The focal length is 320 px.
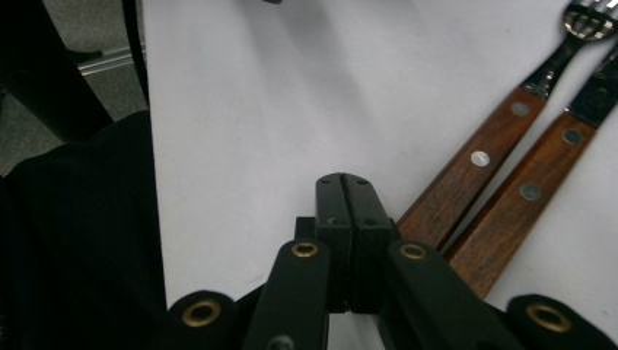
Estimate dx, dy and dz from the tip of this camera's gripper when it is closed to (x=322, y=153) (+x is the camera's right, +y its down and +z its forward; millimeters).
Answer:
(-3, -15, 12)

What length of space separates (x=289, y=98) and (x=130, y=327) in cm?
16.1

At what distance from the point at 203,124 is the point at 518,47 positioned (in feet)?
0.462

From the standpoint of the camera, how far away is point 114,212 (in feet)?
0.658

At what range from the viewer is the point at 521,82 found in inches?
5.10

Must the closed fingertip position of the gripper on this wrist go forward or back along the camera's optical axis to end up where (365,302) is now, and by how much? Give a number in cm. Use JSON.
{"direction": "back", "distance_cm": 3.9}

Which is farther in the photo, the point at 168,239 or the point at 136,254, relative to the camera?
the point at 136,254

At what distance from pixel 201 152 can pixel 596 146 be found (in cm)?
15.0

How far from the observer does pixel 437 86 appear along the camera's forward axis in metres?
0.132

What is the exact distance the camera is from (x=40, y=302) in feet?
0.585

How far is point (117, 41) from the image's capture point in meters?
1.168

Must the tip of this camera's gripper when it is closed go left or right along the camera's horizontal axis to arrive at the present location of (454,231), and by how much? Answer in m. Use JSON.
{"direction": "right", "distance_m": 0.037}

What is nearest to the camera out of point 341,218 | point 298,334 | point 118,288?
point 298,334

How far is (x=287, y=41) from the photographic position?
0.151 metres

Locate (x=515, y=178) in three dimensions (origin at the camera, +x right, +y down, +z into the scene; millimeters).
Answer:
(67, 1, 102)

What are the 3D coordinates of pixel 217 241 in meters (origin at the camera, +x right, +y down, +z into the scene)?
(-0.032, 0.024, 0.113)

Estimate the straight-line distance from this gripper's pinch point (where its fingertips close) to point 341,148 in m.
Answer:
0.022

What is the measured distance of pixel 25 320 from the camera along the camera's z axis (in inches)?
6.78

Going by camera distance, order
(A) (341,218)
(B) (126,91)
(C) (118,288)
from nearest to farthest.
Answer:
(A) (341,218) → (C) (118,288) → (B) (126,91)

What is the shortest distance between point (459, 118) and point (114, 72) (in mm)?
1285

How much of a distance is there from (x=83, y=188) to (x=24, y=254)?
4.8cm

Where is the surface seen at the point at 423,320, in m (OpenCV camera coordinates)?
(0.018, 0.023, 0.050)

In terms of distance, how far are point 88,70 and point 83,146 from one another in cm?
115.5

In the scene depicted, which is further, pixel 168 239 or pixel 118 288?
pixel 118 288

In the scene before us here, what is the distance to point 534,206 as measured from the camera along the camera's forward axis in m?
0.098

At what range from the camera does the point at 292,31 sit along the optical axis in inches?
6.06

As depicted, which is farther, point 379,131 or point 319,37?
point 319,37
